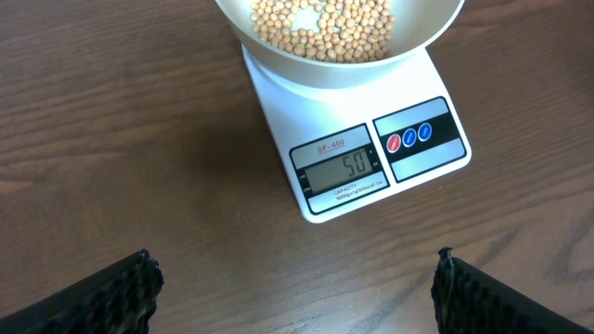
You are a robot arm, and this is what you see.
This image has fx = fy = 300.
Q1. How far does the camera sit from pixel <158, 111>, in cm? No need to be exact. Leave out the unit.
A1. 26

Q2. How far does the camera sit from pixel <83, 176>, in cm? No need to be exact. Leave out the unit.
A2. 25

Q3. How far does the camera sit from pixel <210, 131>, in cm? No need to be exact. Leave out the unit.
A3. 26

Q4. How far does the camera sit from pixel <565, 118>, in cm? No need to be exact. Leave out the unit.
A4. 28

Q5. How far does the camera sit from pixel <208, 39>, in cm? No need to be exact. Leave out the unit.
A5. 28

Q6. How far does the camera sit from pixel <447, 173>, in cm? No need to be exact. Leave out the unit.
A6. 26

